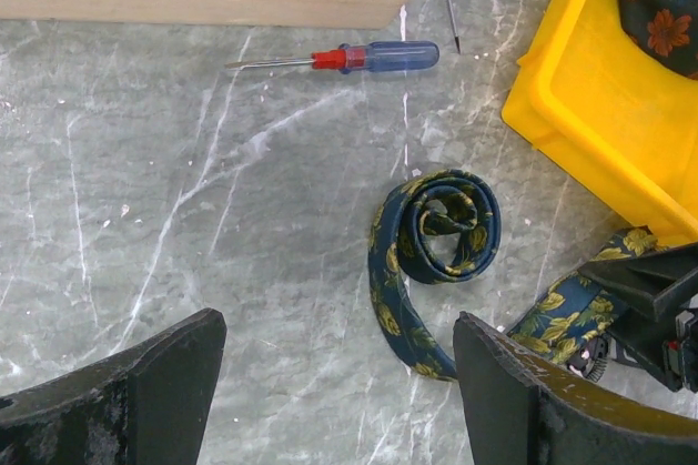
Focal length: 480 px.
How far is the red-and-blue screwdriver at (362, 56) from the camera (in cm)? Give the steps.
Real size ~ 15.8 cm
Edge pixels: (227, 64), (438, 53)
Apparent size = sqrt((438 - 227)**2 + (64 - 53)**2) = 211 px
Distance from the camera = focal length * real size / apparent size = 480 * 15.8 / 211 = 35.9 cm
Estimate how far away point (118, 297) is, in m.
0.282
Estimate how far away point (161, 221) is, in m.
0.295
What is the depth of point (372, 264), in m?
0.332
